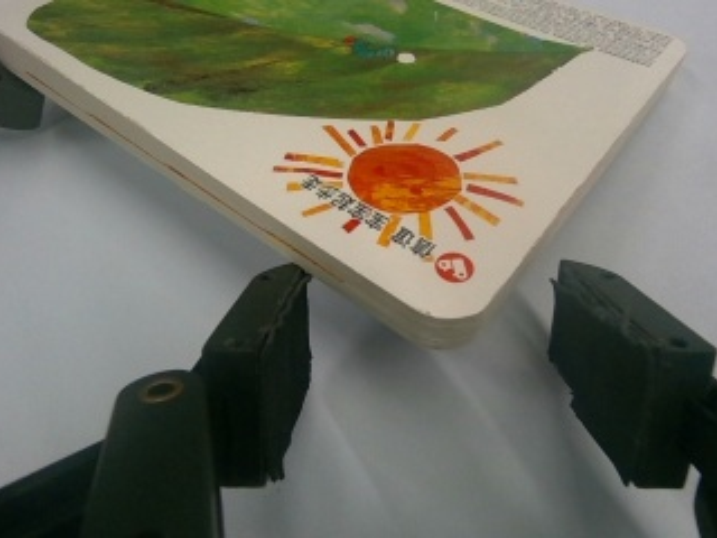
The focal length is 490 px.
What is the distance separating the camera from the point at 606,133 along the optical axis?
0.102 m

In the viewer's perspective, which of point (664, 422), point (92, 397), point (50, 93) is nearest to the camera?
point (664, 422)

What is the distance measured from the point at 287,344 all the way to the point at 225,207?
0.037 m

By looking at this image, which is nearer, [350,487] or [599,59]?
[350,487]

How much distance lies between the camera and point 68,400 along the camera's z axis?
0.121 m

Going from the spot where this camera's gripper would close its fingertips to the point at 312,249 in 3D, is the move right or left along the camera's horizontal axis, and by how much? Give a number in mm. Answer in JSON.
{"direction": "left", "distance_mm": 24}

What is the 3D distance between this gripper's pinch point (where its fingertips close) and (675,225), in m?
0.068

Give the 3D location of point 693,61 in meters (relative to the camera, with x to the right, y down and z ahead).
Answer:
(0.107, -0.066, 0.147)

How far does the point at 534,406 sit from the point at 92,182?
147mm

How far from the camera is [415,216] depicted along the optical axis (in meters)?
0.089

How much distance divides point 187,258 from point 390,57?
0.257 feet

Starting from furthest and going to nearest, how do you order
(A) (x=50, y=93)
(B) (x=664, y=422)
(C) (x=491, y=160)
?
(A) (x=50, y=93), (C) (x=491, y=160), (B) (x=664, y=422)

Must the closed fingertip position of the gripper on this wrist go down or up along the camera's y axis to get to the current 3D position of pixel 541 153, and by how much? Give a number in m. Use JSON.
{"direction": "up", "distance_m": 0.030}

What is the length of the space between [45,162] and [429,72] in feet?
0.431

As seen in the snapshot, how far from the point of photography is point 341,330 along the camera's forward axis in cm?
11.9

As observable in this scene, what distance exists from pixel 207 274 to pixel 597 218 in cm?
10.5

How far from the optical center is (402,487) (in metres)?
0.099

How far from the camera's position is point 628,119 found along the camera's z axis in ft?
0.347

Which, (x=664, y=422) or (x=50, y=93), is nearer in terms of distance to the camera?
(x=664, y=422)

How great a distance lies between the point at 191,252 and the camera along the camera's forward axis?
139 mm

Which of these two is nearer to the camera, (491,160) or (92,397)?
(491,160)

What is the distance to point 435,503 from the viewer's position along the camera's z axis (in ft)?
0.316

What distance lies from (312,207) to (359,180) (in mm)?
11

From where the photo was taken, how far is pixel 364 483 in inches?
3.96

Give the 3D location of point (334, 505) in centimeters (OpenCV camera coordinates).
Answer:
(-0.5, 4.8, 9.9)

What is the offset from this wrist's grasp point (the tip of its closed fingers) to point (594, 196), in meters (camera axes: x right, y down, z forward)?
(0.048, -0.026, 0.016)

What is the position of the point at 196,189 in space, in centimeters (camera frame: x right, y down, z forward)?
(-3.4, -1.7, 10.4)
